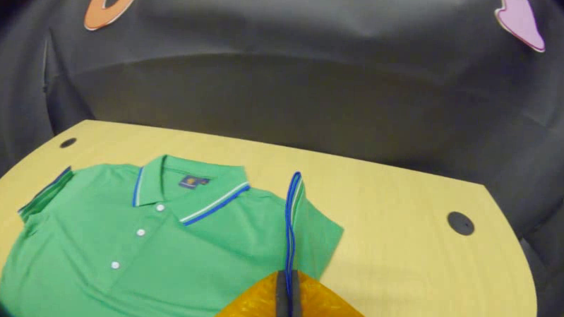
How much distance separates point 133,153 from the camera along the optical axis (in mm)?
363

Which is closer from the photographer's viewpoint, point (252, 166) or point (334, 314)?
point (334, 314)

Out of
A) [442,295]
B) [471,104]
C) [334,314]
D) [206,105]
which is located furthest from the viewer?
[206,105]

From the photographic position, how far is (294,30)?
0.301 m

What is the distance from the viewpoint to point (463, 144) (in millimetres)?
329

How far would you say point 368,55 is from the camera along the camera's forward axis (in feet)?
0.975

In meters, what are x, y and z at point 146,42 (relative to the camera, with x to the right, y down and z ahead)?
(-0.283, -0.285, 0.354)

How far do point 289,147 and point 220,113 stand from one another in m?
0.152

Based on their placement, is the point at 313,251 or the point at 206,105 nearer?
the point at 313,251

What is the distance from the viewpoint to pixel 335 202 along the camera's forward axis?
0.292m

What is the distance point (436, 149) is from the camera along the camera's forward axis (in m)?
0.355

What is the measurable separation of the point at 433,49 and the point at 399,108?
0.135m

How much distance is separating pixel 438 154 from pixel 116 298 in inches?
20.72

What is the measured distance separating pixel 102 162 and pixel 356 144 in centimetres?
47.5

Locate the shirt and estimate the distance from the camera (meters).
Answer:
(116, 270), 0.150 meters

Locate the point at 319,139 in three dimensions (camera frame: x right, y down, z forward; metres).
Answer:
(0.068, -0.040, 0.408)

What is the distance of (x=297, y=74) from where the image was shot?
1.129 feet

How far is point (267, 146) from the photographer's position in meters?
0.429

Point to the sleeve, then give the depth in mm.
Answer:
(306,226), 240 mm
